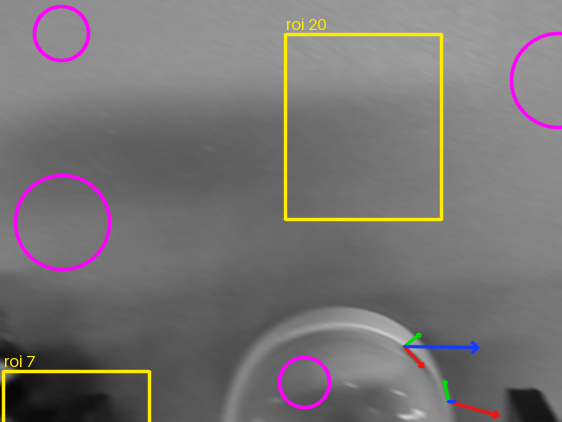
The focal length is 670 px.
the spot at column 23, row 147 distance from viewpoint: 19.3cm.
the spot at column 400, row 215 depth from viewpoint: 18.9cm.
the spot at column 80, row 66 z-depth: 18.8cm.
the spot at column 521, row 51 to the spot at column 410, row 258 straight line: 6.6cm.
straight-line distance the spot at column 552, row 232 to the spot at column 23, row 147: 15.1cm.
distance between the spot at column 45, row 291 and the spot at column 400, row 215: 10.3cm.
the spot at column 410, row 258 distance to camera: 19.1cm.
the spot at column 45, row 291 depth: 20.0cm.
